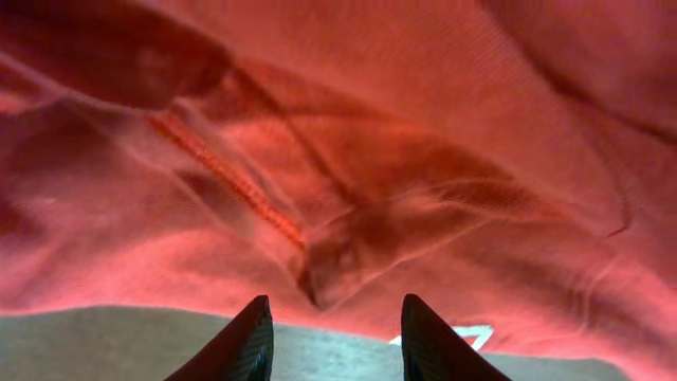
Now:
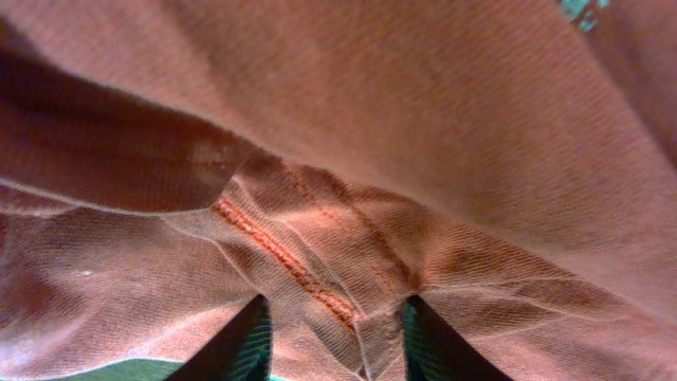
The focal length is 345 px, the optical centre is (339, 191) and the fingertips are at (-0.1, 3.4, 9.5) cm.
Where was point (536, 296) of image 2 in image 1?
[460, 198]
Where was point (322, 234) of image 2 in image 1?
[264, 152]
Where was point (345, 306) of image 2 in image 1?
[293, 225]
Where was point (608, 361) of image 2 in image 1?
[534, 268]
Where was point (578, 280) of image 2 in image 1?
[492, 181]
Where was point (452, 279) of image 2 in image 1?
[385, 190]
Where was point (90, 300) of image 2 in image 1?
[54, 231]
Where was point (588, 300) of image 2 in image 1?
[504, 198]
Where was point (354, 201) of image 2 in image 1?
[287, 117]
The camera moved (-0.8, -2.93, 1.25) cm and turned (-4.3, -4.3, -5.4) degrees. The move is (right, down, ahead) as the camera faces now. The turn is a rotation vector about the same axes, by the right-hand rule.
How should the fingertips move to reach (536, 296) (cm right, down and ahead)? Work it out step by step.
In image 1: (460, 198)
Lens distortion: small
Without the rotation = (460, 198) rotated by (4.3, 4.3, 5.4) degrees = (490, 185)
Disparity in y = 185 - 296 = -111 px
Pixels from centre = 185 - 191 = -6 px
Depth = (focal length × move down - pixels from centre × move ahead) / disparity = (345 × (-2.93) - (-6) × 1.25) / (-111) = (-1010.85 - (-7.5)) / (-111) = -1003.35 / (-111) = 9.0 cm
Right of the camera = (x - centre x) × depth / focal length = (536 - 339) × 9.0 / 345 = 5.1 cm
Down from the camera = (y - centre y) × depth / focal length = (296 - 191) × 9.0 / 345 = 2.7 cm
Offset = (right, down, depth) - fingertips = (5.1, 2.7, 9.0) - (-0.1, 3.4, 9.5) = (5.2, -0.7, -0.5) cm
Is that point where the fingertips would close? no
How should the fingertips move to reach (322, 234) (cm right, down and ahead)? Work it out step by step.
In image 1: (264, 152)
Lens distortion: small
Without the rotation = (264, 152) rotated by (4.3, 4.3, 5.4) degrees = (295, 121)
Disparity in y = 121 - 234 = -113 px
Pixels from centre = 121 - 191 = -70 px
Depth = (focal length × move down - pixels from centre × move ahead) / disparity = (345 × (-2.93) - (-70) × 1.25) / (-113) = (-1010.85 - (-87.5)) / (-113) = -923.35 / (-113) = 8.2 cm
Right of the camera = (x - centre x) × depth / focal length = (322 - 339) × 8.2 / 345 = -0.4 cm
Down from the camera = (y - centre y) × depth / focal length = (234 - 191) × 8.2 / 345 = 1.0 cm
Offset = (right, down, depth) - fingertips = (-0.4, 1.0, 8.2) - (-0.1, 3.4, 9.5) = (-0.3, -2.4, -1.3) cm
Is that point where the fingertips would close? no
